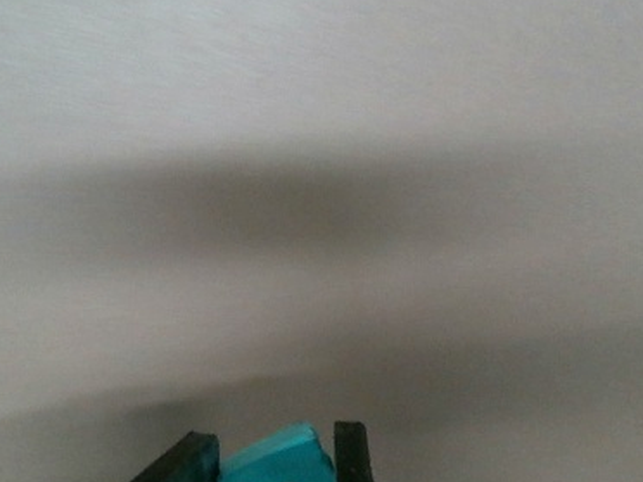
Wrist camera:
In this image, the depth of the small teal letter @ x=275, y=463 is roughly 14.3 cm.
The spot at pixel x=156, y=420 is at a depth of 19.8 cm.
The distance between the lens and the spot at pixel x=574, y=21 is 18.8 cm.
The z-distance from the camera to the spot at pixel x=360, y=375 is 20.2 cm.
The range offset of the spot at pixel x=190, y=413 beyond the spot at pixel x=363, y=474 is 6.1 cm.
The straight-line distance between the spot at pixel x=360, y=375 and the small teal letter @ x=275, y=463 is 6.3 cm.
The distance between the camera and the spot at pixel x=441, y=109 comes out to 18.8 cm.
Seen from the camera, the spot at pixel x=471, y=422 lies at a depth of 21.0 cm.
